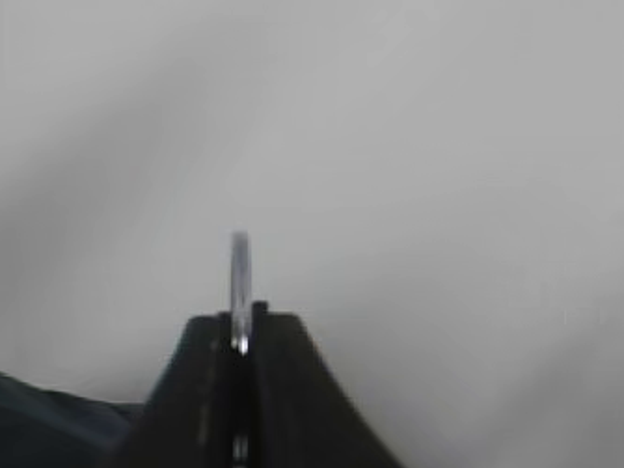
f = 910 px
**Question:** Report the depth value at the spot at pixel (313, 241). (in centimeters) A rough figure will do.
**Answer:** 32 centimeters.

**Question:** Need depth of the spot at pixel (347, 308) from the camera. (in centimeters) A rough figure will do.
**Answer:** 31 centimeters.

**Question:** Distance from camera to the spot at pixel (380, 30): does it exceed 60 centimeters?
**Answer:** No.

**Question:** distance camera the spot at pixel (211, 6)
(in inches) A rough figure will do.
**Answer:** 15 inches.

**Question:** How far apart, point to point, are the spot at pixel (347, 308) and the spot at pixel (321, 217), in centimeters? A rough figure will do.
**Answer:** 4 centimeters.

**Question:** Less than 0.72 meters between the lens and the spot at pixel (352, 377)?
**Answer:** Yes.

